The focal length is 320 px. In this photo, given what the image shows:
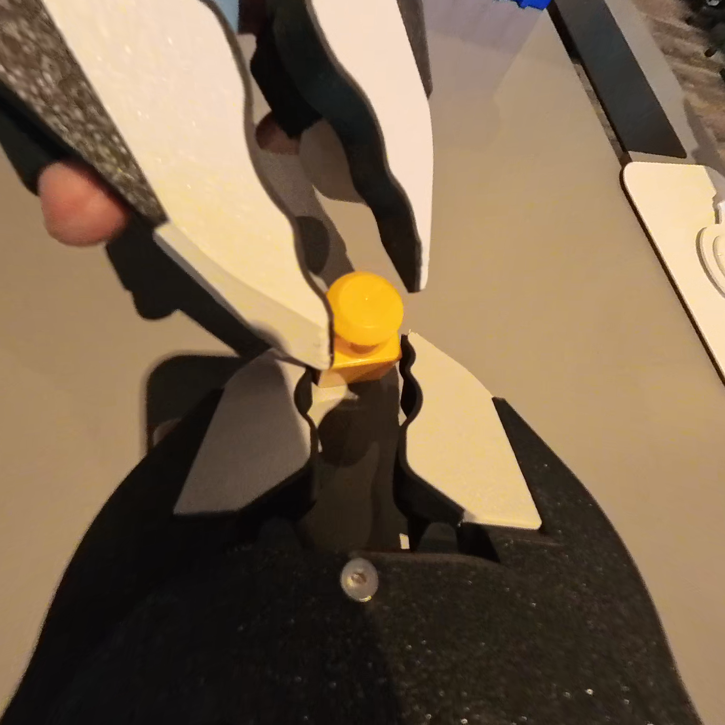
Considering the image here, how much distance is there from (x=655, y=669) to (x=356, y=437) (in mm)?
114

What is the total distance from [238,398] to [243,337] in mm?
66

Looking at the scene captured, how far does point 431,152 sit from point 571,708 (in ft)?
0.39

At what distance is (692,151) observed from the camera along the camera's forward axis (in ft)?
1.10

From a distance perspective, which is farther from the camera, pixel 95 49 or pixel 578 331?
pixel 578 331

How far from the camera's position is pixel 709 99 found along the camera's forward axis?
2.38m

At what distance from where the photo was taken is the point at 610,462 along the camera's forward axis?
0.19 meters

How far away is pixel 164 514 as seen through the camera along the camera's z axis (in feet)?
0.20

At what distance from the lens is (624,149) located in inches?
11.83

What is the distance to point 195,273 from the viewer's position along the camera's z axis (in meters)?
0.07

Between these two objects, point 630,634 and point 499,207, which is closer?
point 630,634

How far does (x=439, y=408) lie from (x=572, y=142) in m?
0.32

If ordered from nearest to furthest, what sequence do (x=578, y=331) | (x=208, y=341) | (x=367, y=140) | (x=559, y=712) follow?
(x=559, y=712) → (x=367, y=140) → (x=208, y=341) → (x=578, y=331)

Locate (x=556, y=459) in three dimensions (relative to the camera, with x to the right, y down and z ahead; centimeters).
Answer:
(4.6, 2.3, 7.8)

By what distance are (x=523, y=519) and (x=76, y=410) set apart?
0.15 meters

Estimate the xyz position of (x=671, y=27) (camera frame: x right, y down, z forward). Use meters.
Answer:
(2.481, -2.693, 2.557)

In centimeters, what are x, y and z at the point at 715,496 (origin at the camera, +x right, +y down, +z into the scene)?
(22.4, 8.5, 20.9)

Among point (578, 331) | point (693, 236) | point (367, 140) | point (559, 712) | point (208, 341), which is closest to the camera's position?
point (559, 712)

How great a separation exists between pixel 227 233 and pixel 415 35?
0.08m

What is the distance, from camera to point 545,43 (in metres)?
0.31

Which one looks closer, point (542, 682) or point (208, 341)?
point (542, 682)

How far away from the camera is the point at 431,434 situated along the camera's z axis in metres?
0.08

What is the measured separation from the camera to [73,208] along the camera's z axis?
62 millimetres
